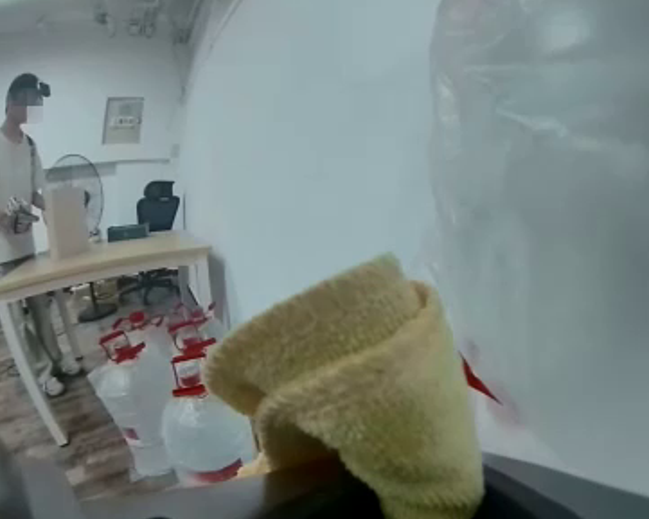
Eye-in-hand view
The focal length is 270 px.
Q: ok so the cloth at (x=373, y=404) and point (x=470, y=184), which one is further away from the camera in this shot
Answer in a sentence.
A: That would be point (x=470, y=184).
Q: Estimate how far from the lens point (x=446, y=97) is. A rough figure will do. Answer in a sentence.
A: The camera is 31cm from point (x=446, y=97).
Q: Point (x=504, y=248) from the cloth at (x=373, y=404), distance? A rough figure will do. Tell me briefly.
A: approx 26cm
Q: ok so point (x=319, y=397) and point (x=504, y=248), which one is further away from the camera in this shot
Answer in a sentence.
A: It would be point (x=504, y=248).
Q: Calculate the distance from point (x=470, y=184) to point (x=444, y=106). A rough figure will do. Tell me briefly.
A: Looks like 11cm.
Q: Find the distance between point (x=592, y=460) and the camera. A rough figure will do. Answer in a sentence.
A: Point (x=592, y=460) sits about 14cm away.
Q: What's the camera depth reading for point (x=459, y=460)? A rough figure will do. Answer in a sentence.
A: The depth is 5cm.
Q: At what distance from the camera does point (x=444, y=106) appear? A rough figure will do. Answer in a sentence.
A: It's about 31cm away.
